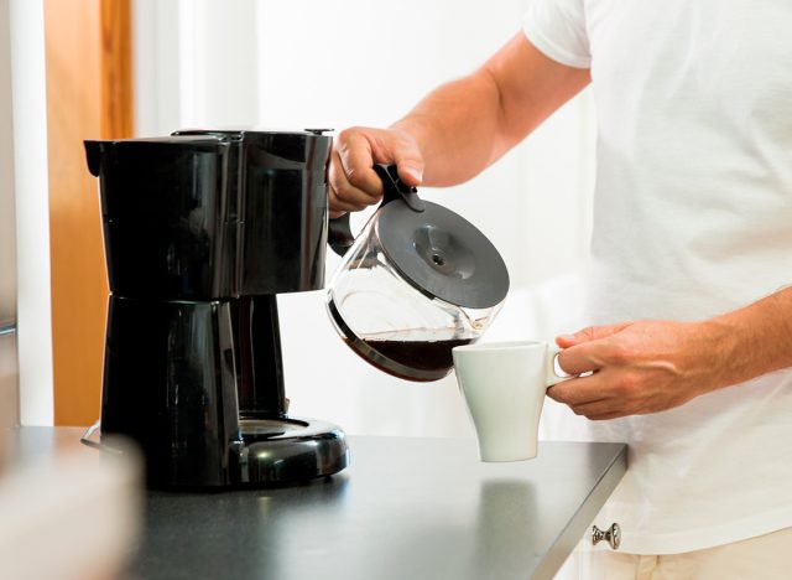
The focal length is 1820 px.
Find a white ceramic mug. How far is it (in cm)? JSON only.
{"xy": [506, 393], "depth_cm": 157.4}
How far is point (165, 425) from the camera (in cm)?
154.5
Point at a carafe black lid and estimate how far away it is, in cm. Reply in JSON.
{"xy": [443, 254], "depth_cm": 161.9}
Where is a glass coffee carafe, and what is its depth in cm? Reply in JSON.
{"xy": [413, 284], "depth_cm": 155.1}
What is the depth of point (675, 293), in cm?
184.7
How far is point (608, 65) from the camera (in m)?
1.939
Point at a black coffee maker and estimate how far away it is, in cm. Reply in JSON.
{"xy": [212, 301], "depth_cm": 155.6}
